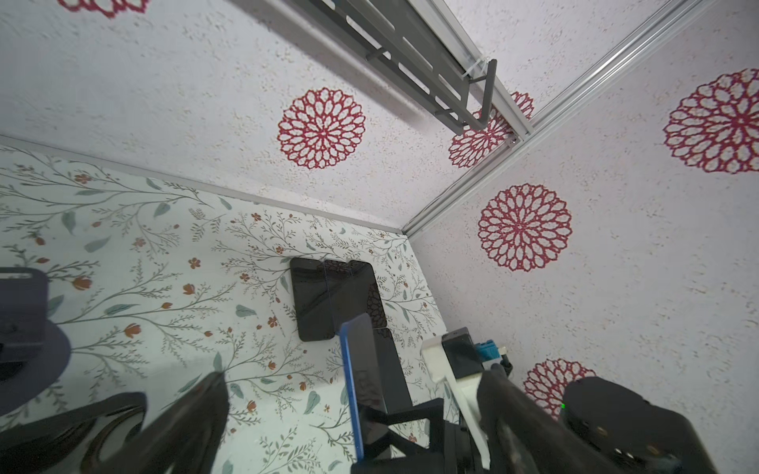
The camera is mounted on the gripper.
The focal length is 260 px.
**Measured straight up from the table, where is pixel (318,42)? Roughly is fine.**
0.28 m

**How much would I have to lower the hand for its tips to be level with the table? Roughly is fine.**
0.30 m

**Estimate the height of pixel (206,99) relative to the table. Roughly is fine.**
0.13 m

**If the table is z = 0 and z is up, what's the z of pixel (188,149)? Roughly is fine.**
0.03 m

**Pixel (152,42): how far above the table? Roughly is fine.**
0.17 m

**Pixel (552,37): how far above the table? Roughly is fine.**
0.52 m

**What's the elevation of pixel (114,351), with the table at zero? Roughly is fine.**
0.00 m

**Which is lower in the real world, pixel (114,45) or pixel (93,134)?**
Pixel (93,134)

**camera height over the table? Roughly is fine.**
0.39 m

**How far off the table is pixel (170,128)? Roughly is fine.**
0.06 m

